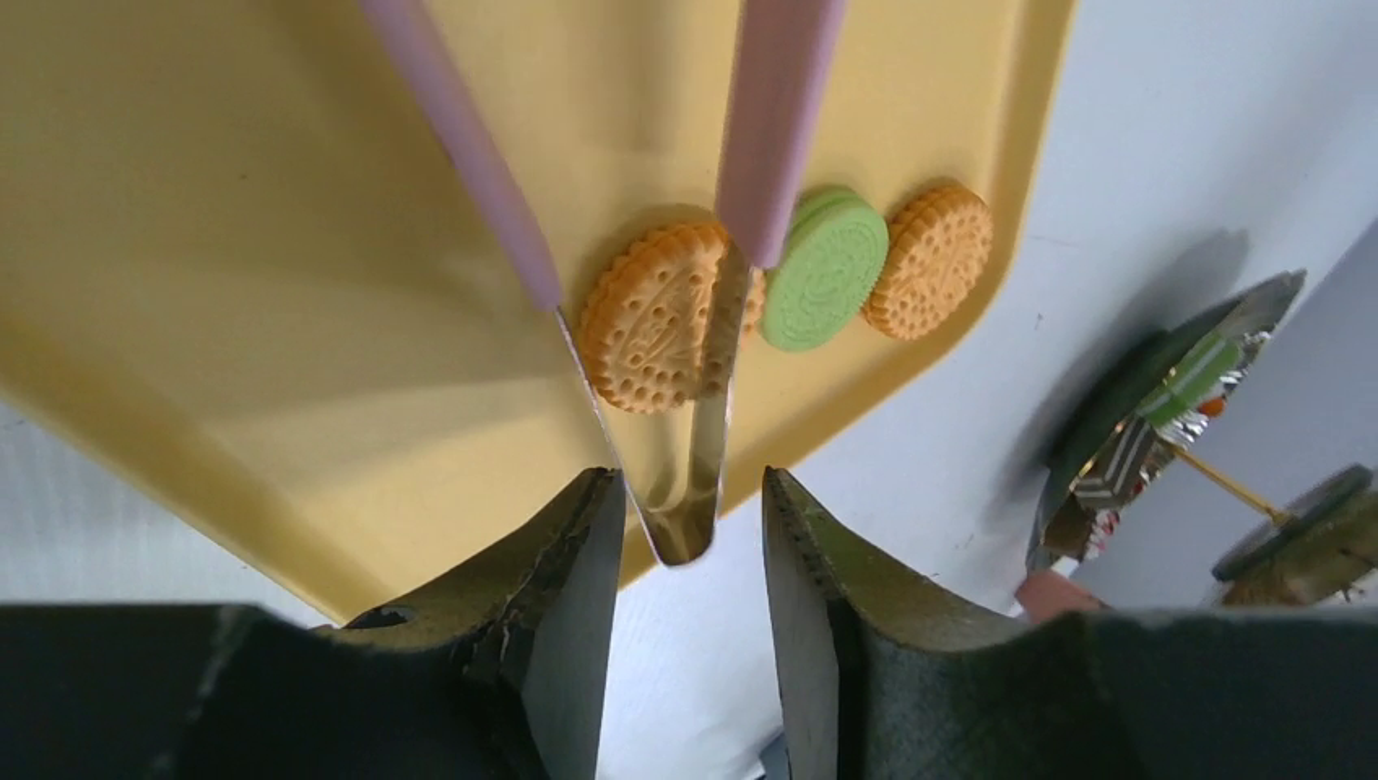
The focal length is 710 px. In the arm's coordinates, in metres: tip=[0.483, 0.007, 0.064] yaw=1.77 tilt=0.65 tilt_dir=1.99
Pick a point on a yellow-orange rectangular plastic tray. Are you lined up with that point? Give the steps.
Yellow-orange rectangular plastic tray: at (275, 337)
Going straight down, the gripper lands at: (621, 408)
Error right in the image ≈ -0.059 m
Error up in the image ≈ 0.042 m
Image right, in the arm's axes = (cos(yaw), sin(yaw)) = (cos(1.77), sin(1.77)) = (-0.198, 0.980)
Image up, in the arm's axes = (-sin(yaw), cos(yaw)) = (-0.980, -0.198)
Move = error right * image right + error up * image up = -0.059 * (-0.198, 0.980) + 0.042 * (-0.980, -0.198) = (-0.029, -0.066) m
Goal = tip + move = (0.483, 0.007) + (-0.029, -0.066) = (0.454, -0.059) m
Length of the move = sqrt((-0.029)^2 + (-0.066)^2) = 0.072 m
Lined up (within 0.02 m)? 0.072 >= 0.02, so no
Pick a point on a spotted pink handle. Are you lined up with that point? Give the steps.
Spotted pink handle: at (787, 36)
Going straight down, the gripper lands at: (621, 408)
Error right in the image ≈ 0.031 m
Error up in the image ≈ 0.079 m
Image right, in the arm's axes = (cos(yaw), sin(yaw)) = (cos(1.77), sin(1.77)) = (-0.198, 0.980)
Image up, in the arm's axes = (-sin(yaw), cos(yaw)) = (-0.980, -0.198)
Move = error right * image right + error up * image up = 0.031 * (-0.198, 0.980) + 0.079 * (-0.980, -0.198) = (-0.084, 0.015) m
Goal = tip + move = (0.483, 0.007) + (-0.084, 0.015) = (0.399, 0.022) m
Length of the move = sqrt((-0.084)^2 + 0.015^2) = 0.085 m
Lined up (within 0.02 m)? 0.085 >= 0.02, so no
